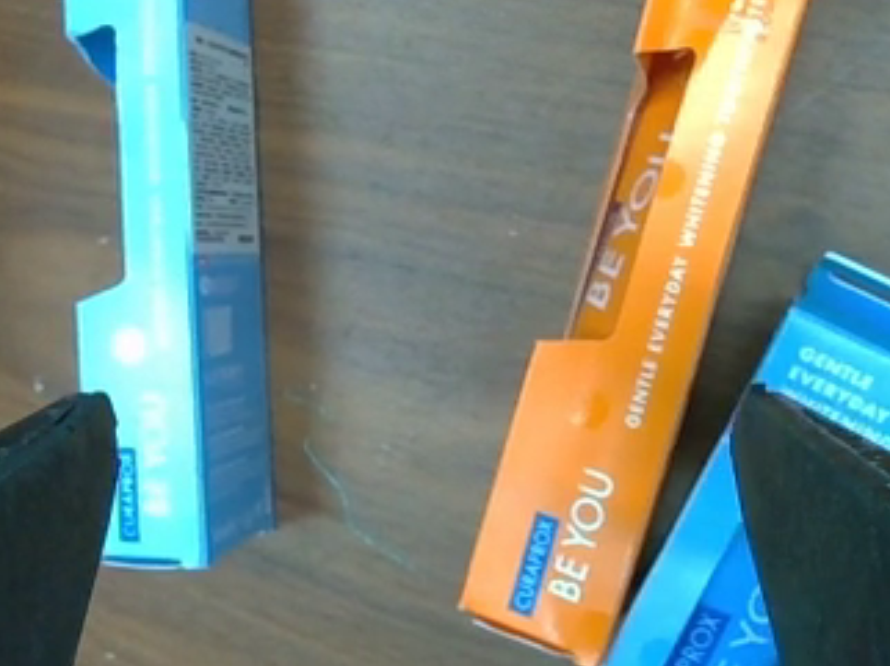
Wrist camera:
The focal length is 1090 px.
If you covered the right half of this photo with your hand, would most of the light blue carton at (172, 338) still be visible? yes
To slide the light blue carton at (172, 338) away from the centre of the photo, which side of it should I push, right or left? right
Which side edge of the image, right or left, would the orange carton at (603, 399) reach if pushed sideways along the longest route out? left
